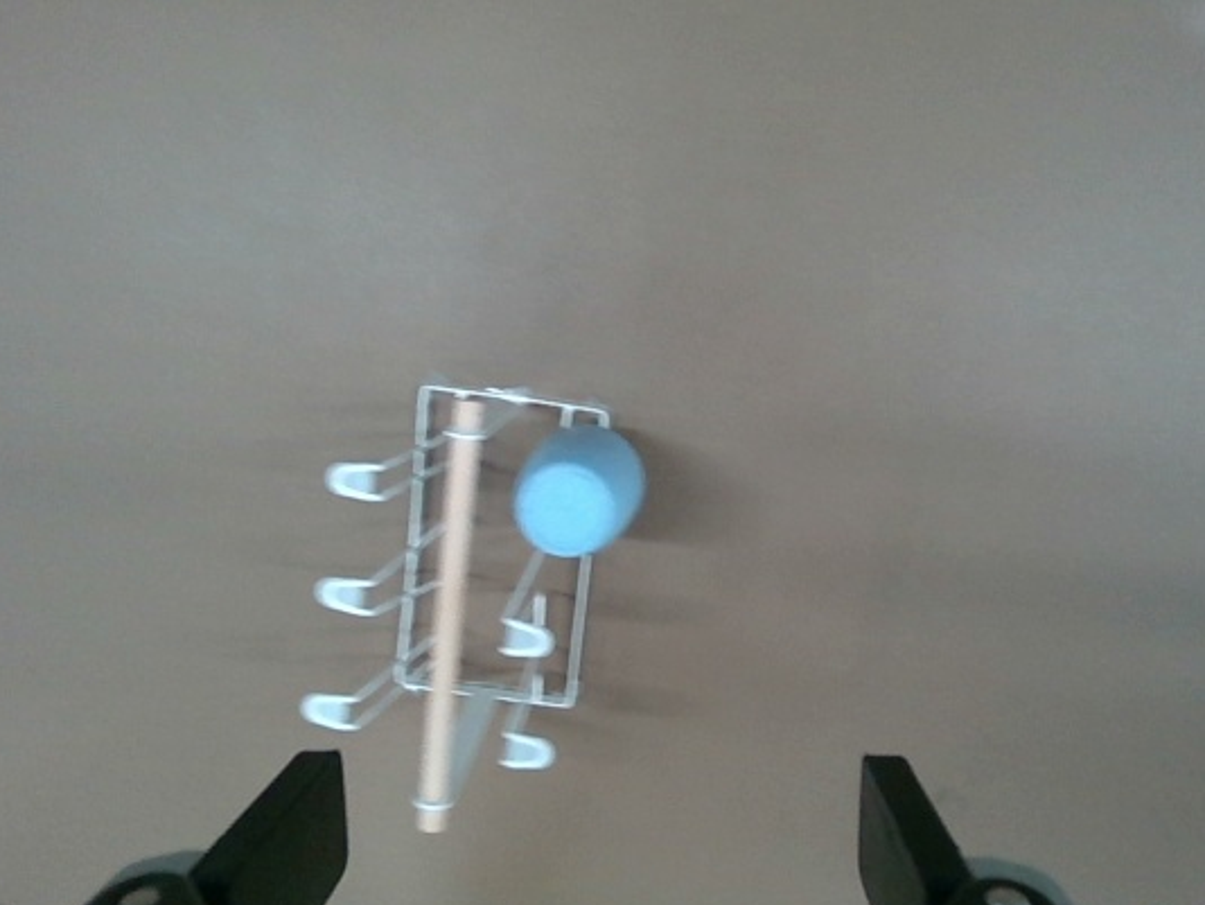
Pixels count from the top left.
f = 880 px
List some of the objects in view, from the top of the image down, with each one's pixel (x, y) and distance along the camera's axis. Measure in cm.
blue cup: [581, 488]; 47.8 cm
white wire cup rack: [490, 617]; 66.3 cm

